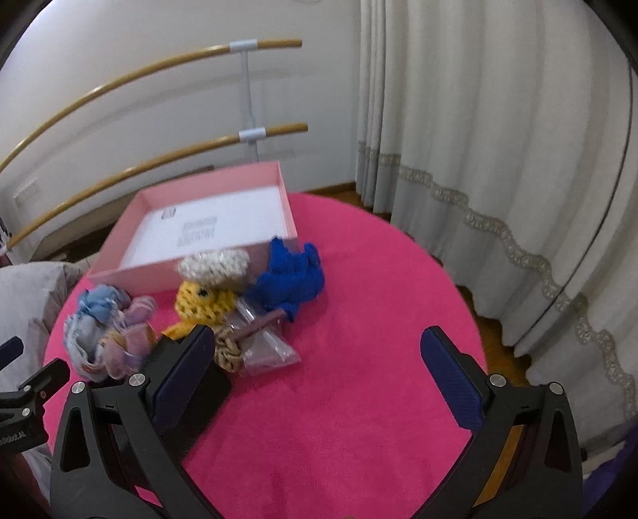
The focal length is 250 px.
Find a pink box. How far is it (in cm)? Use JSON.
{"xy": [229, 208], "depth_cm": 39.1}
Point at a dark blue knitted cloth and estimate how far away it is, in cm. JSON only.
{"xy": [293, 280], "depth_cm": 22.4}
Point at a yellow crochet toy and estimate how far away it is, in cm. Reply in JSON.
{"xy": [198, 305], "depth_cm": 20.6}
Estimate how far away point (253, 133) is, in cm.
104.0
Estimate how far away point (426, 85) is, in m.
0.848
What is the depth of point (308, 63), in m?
1.176
